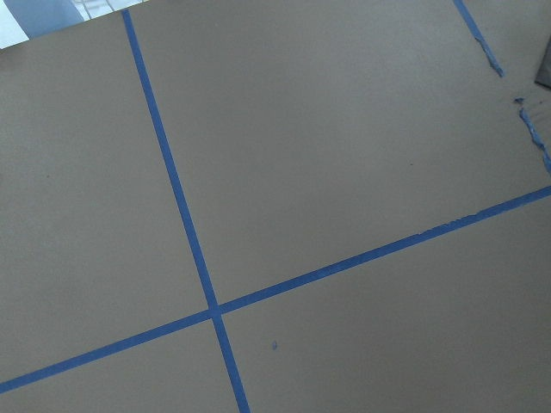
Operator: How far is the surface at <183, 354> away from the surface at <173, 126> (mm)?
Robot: approximately 258 mm
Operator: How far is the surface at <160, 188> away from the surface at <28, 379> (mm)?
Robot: approximately 241 mm
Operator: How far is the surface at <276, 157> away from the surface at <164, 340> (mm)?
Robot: approximately 233 mm
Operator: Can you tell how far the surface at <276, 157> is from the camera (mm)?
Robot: approximately 462 mm
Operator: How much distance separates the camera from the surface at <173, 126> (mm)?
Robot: approximately 475 mm
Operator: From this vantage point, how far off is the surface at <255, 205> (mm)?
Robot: approximately 449 mm
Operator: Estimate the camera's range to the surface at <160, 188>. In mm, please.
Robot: approximately 458 mm
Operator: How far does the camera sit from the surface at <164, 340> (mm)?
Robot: approximately 419 mm
